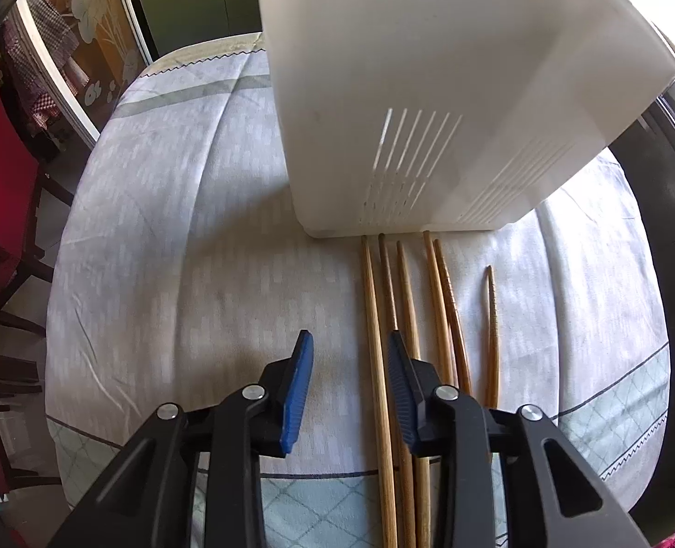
Between the white slotted utensil holder at [425, 105] and the point at [522, 180], the one that comes first in depth is the white slotted utensil holder at [425, 105].
Ranking the point at [343, 188] and the point at [187, 130] by depth, the farther comes out as the point at [187, 130].
The actual distance between the point at [343, 188] and the white slotted utensil holder at [425, 105] is close to 0.049 m.
The z-distance from the camera to the point at [250, 339] is 0.141 m.
The segment joining the point at [250, 339] and the point at [339, 158] has a length of 0.100 m.
The z-distance from the camera to the point at [339, 158] is 0.089 m.
Of the point at [225, 346] and the point at [508, 177], the one sitting further away is the point at [225, 346].
